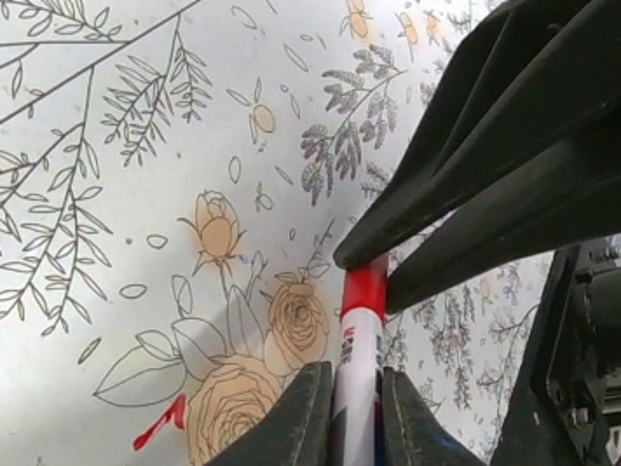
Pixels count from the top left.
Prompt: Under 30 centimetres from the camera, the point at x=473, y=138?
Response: yes

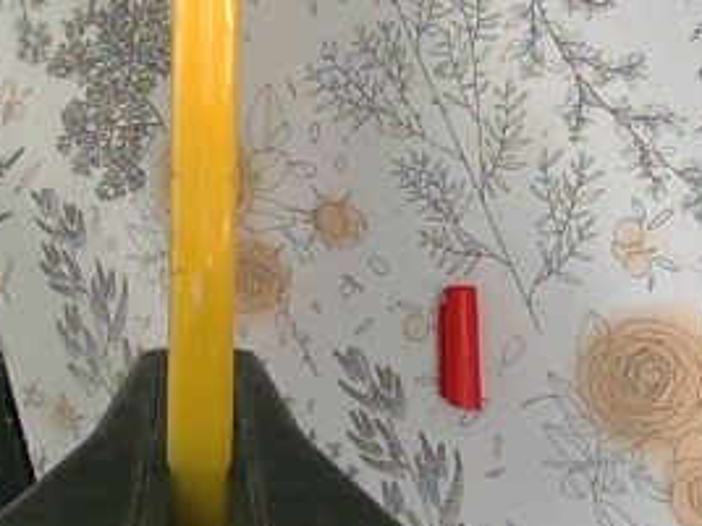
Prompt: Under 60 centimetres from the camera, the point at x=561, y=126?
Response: yes

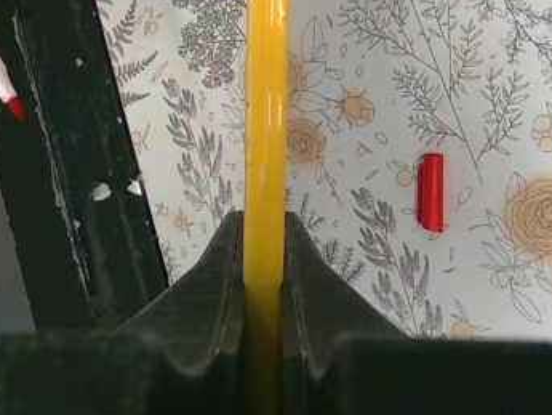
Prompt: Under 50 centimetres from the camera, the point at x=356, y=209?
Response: yes

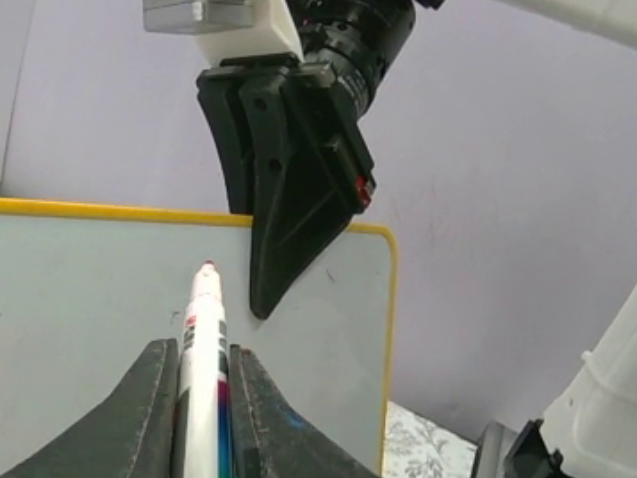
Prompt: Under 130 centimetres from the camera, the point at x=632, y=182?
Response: yes

